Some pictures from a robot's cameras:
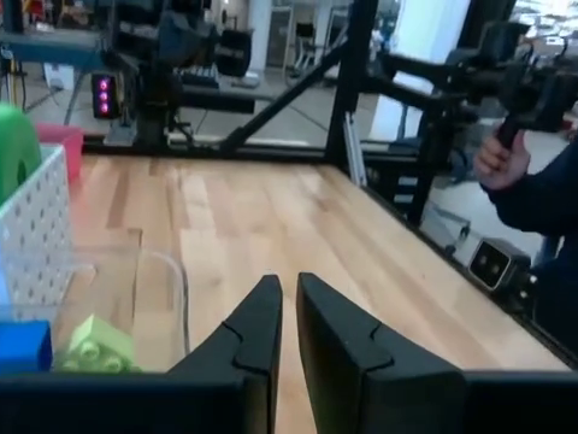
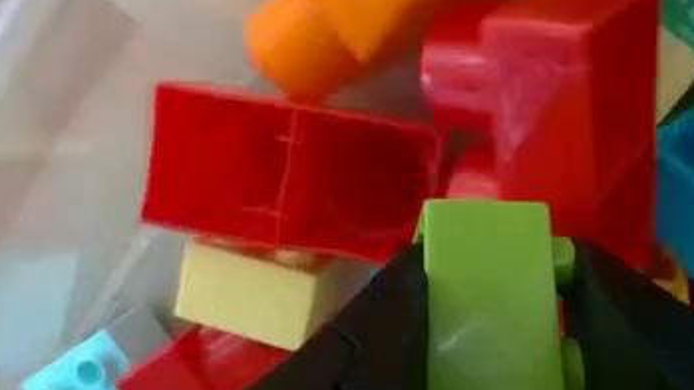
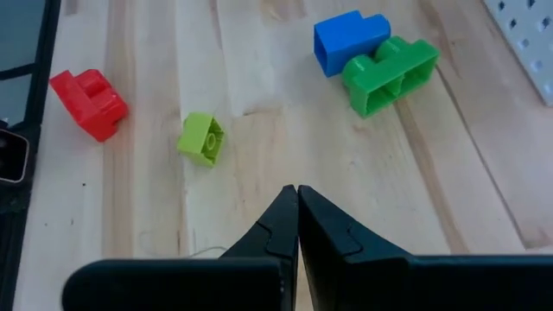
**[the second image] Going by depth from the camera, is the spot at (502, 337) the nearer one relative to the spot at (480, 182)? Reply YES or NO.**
YES.

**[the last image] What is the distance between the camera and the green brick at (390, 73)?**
7.9in.

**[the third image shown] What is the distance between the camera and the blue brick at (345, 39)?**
8.6in.

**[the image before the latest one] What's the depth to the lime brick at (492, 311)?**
3.5in.

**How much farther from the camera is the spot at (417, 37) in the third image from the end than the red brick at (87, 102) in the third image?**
78.8in.

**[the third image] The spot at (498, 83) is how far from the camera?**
8.6in.

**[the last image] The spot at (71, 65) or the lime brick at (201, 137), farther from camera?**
The spot at (71, 65).

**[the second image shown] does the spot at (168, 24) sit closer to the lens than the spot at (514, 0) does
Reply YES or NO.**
NO.

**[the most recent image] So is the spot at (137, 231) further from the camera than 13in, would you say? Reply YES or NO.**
NO.

